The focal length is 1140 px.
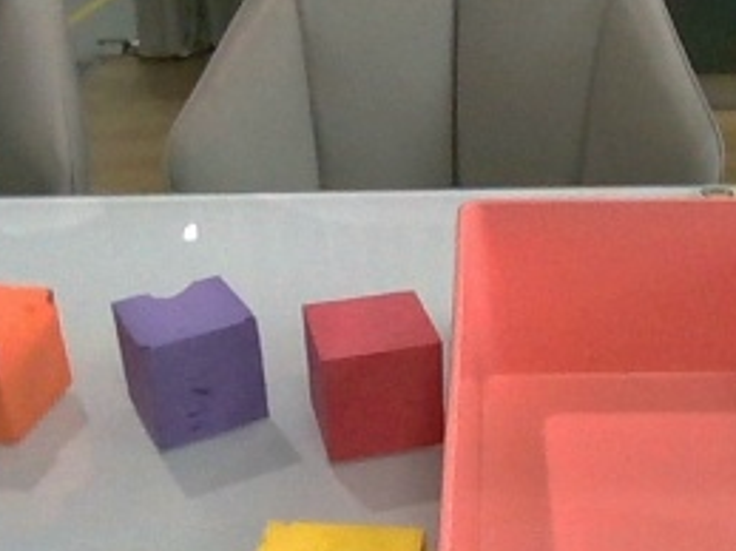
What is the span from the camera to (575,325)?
61.7 cm

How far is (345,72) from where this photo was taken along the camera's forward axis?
107.8cm

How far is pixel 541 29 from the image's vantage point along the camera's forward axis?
1066 millimetres

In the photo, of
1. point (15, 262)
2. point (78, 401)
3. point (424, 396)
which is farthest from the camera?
point (15, 262)

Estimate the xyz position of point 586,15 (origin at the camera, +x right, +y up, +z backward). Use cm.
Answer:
(20.5, 24.1, -105.7)

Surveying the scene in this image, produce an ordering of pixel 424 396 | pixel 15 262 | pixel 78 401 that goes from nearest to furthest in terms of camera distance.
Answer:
1. pixel 424 396
2. pixel 78 401
3. pixel 15 262

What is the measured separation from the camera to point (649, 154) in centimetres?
101.4

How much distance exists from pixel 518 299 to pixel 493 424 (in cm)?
7.1

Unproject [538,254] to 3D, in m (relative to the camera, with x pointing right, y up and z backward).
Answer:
(0.091, 0.011, -0.601)

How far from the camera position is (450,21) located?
3.575ft

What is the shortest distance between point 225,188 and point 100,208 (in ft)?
0.42

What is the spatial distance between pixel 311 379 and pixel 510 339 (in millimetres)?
114

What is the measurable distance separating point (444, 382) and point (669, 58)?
55.2 centimetres

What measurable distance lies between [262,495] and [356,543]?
0.15 meters

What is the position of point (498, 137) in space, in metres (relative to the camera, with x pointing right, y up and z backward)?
(0.126, 0.131, -1.086)

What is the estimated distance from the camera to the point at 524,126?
1077 mm

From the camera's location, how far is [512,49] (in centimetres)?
107.3

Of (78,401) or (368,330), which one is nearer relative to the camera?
(368,330)

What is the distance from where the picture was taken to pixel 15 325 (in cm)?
59.4

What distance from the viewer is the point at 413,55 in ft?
3.56

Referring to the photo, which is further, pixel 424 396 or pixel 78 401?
pixel 78 401

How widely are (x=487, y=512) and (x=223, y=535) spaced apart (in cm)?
12.4
